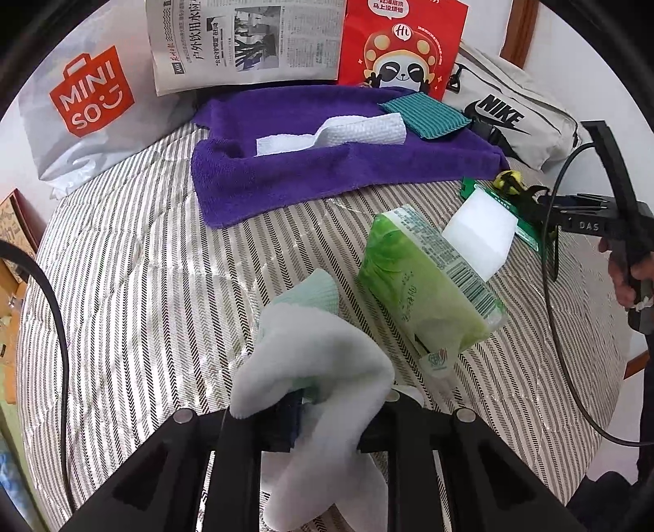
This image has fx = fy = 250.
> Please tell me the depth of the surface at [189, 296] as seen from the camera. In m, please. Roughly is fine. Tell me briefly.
The camera sees the surface at [189, 296] at a depth of 0.14 m.
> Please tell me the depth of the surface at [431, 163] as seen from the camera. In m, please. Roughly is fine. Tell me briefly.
The camera sees the surface at [431, 163] at a depth of 0.21 m.
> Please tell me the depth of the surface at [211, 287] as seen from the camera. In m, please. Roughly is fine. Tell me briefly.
The camera sees the surface at [211, 287] at a depth of 0.14 m.
